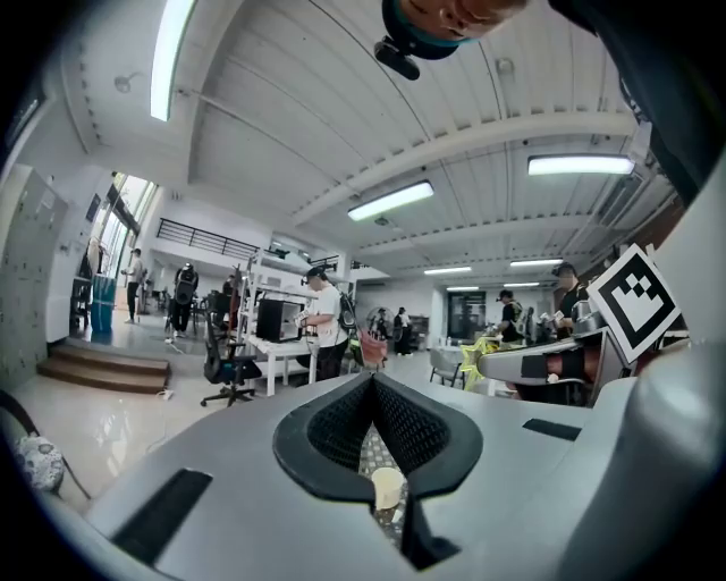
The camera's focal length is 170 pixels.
Query: Determine the distance from the surface at (219, 368) to the surface at (221, 335). Use m. Roughly is fine. Leave out the unit.
Result: 1.9
Query: Along the viewing direction, how far away is the surface at (523, 289) (m)? Roughly is fine. Leave out the unit.
Result: 4.6
Query: Need depth of the surface at (219, 368) from the camera. Use m. Roughly is fine. Leave out the unit.
Result: 1.2
Query: Between the surface at (288, 224) and the surface at (327, 294), what's the distance (m)? Roughly is fine. Leave out the unit.
Result: 2.0
Query: I need to know if the surface at (474, 316) is closer than 9 metres to the camera.
Result: Yes.
Query: What's the distance from my viewpoint to the surface at (221, 335) (m)? Roughly is fine. Leave out the unit.
Result: 2.6
Query: Guess how far the surface at (327, 294) is from the lens. Use m. Roughly is fine. Leave out the unit.
Result: 1.7
